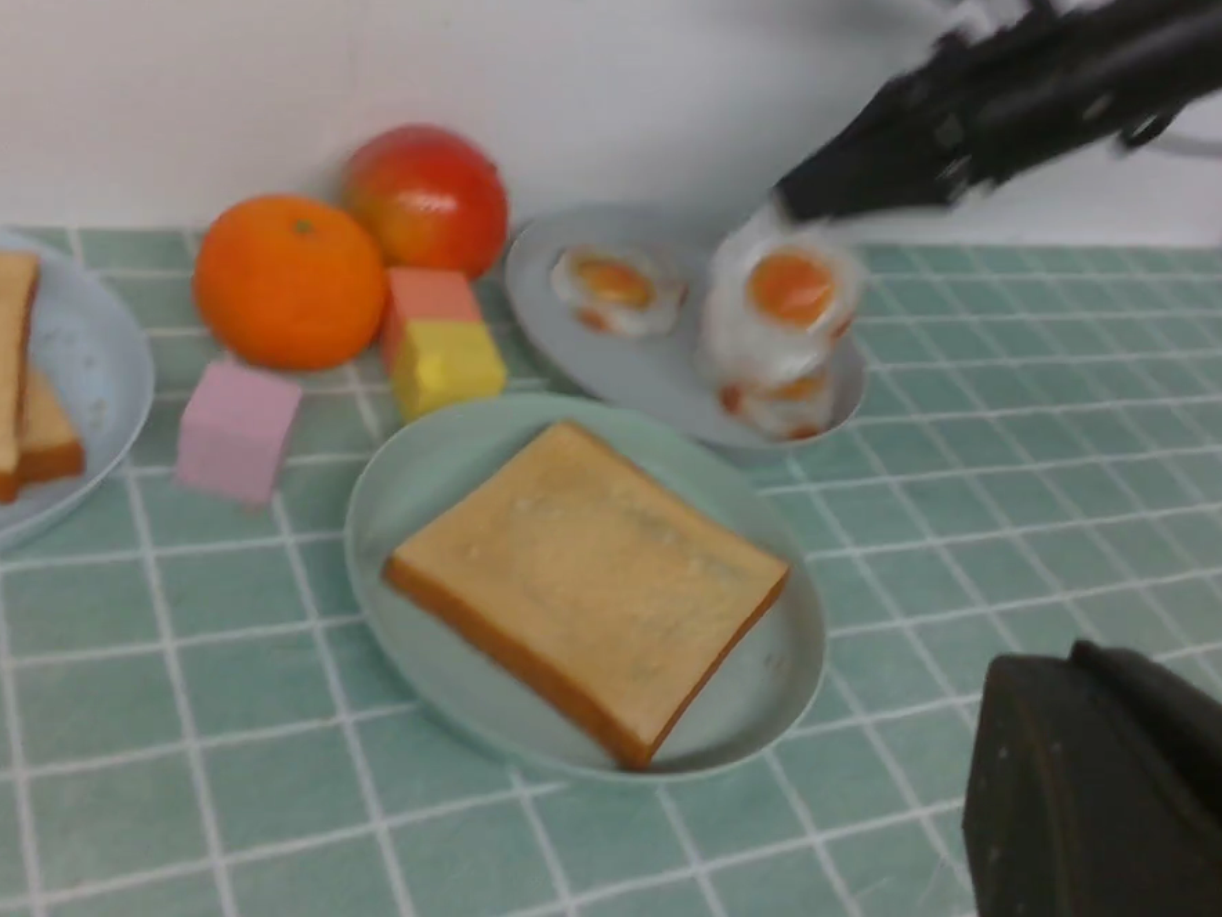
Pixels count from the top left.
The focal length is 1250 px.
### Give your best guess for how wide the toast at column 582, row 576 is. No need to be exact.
4 inches.

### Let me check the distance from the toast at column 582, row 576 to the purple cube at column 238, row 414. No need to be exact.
5 inches.

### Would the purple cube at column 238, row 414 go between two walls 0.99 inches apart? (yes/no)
No.

